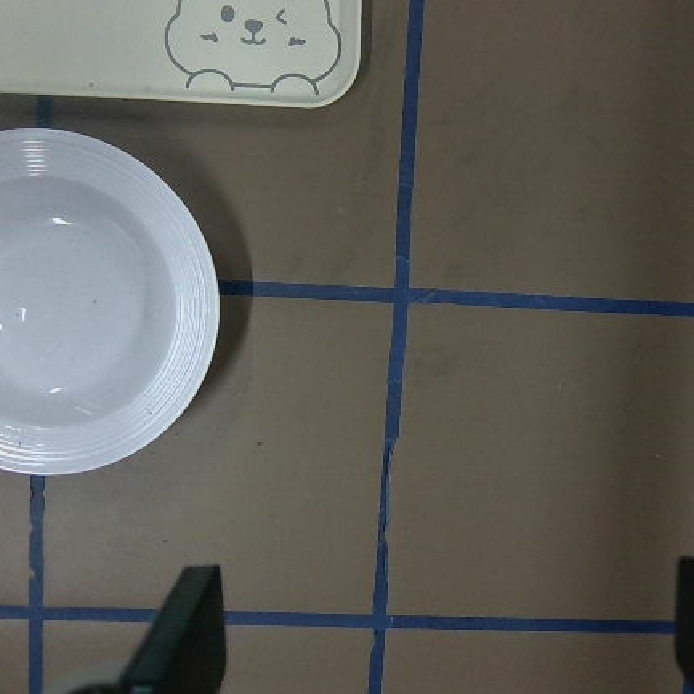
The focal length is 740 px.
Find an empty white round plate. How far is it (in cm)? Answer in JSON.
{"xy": [42, 302], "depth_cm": 49.6}
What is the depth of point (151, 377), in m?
0.489
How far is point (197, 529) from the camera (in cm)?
52.4
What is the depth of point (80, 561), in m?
0.521
